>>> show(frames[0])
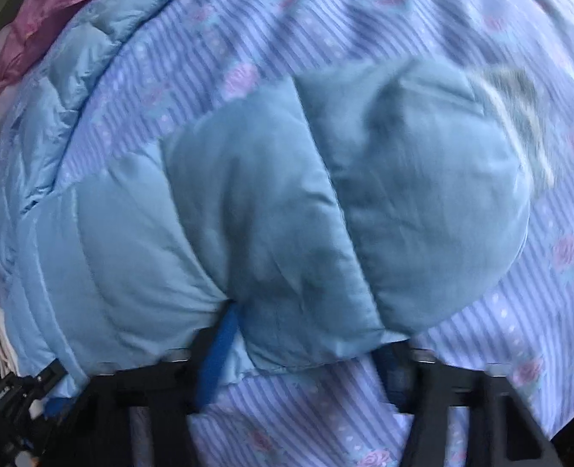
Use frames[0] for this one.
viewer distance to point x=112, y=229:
4.0 inches
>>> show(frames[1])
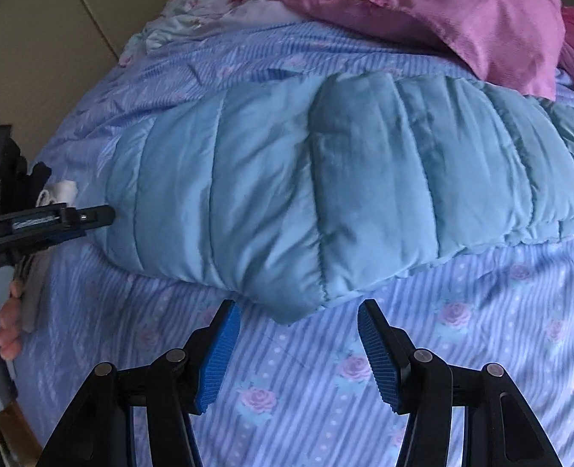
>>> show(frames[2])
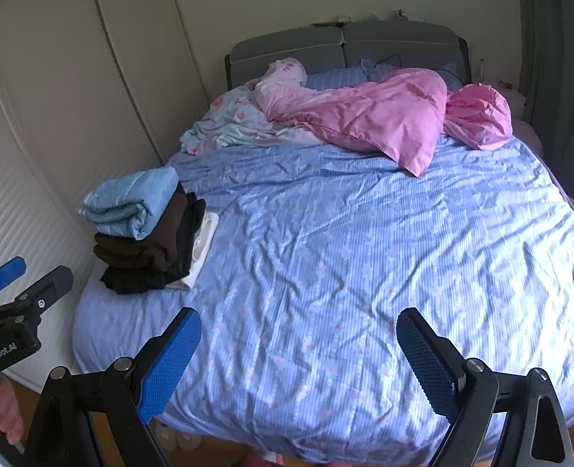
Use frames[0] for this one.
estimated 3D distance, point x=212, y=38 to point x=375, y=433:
9.2 inches
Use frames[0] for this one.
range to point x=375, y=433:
3.7 inches
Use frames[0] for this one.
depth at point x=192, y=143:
3.7 inches
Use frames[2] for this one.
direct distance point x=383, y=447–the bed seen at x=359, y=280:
13.8 inches
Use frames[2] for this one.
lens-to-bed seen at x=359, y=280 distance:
20.6 inches
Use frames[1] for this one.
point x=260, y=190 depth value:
6.2 inches
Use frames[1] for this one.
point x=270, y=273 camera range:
5.4 inches
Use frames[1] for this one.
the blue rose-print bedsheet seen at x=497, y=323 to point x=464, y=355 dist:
1.3 inches
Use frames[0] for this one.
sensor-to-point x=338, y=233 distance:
3.0 inches
